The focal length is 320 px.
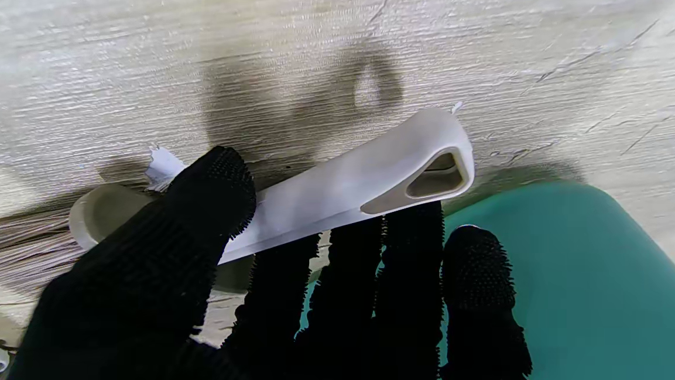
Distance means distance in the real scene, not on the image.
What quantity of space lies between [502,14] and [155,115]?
90 millimetres

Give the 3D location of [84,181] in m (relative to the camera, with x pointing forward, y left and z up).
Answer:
(0.095, 0.080, 0.003)

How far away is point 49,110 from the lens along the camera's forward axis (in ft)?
0.242

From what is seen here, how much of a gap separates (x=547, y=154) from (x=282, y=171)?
105mm

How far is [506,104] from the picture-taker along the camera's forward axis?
4.12 inches

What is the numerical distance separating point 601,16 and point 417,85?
47mm

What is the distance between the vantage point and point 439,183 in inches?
3.37

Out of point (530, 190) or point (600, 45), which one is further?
point (530, 190)

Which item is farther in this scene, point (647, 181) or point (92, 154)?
point (647, 181)

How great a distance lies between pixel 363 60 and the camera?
3.20 inches

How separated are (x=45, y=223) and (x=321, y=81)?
0.111 metres

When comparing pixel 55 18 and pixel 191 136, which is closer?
pixel 55 18

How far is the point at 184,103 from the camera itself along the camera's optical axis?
8.0cm

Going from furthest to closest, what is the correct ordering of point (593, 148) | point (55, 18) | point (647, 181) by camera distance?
point (647, 181) > point (593, 148) > point (55, 18)

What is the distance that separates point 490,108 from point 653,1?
43mm

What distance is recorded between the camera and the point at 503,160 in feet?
0.426

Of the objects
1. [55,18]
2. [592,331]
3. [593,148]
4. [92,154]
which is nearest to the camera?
[55,18]

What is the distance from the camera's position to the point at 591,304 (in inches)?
4.43

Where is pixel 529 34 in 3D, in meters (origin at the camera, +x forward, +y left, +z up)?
(0.085, -0.049, 0.040)

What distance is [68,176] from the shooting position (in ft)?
0.301

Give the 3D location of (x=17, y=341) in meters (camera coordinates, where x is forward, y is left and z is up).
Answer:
(0.195, 0.215, -0.102)

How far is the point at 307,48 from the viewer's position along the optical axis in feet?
0.247
